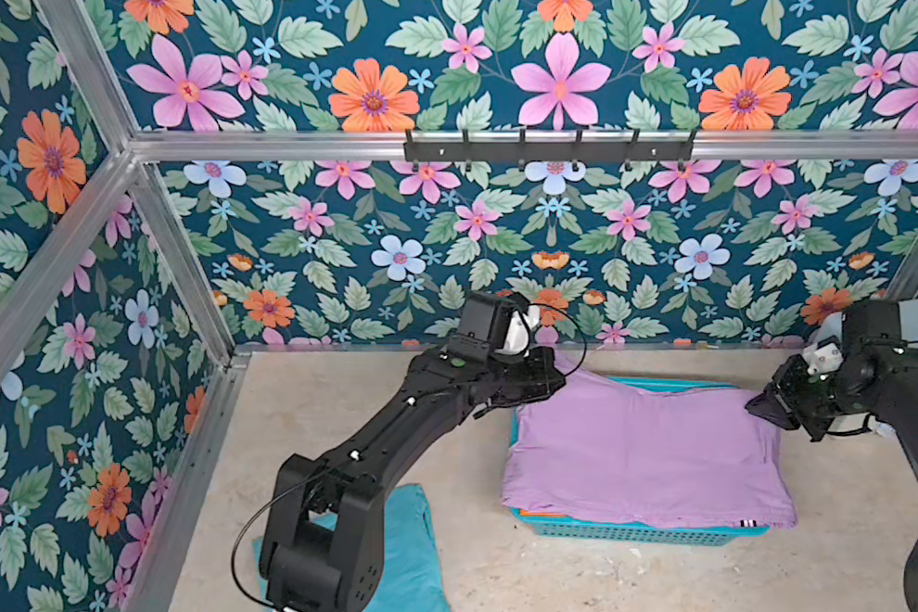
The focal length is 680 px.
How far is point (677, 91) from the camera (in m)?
0.909
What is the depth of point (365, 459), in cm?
60.3
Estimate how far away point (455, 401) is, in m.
0.705
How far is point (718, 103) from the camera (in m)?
0.922
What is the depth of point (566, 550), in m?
0.974
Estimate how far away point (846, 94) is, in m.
0.912
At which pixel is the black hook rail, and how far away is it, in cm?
(465, 151), 94.3 cm
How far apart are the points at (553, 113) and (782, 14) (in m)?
0.303
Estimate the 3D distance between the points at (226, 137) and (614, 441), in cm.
69.8
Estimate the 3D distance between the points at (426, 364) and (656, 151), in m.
0.471
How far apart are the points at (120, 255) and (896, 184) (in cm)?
114.5
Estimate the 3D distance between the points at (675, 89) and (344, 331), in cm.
68.6
